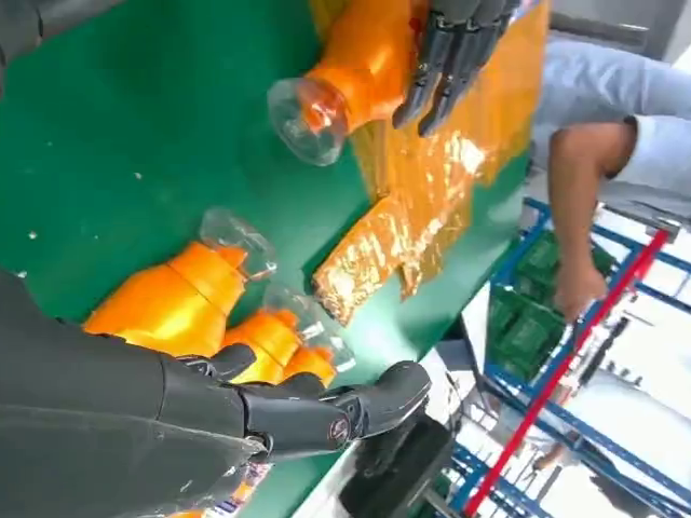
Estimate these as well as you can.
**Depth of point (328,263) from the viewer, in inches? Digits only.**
18.5

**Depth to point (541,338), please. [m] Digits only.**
2.800

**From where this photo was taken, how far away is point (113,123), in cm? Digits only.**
24.9

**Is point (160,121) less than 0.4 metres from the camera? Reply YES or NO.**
YES

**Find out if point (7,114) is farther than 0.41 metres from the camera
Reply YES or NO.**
NO

